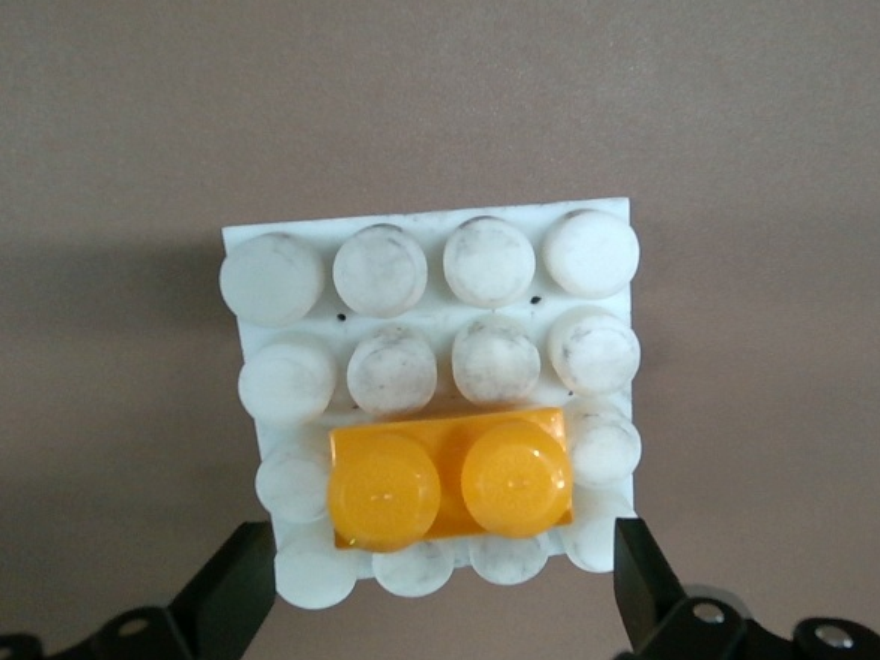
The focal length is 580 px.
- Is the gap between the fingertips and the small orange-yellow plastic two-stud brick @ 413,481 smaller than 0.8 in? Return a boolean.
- False
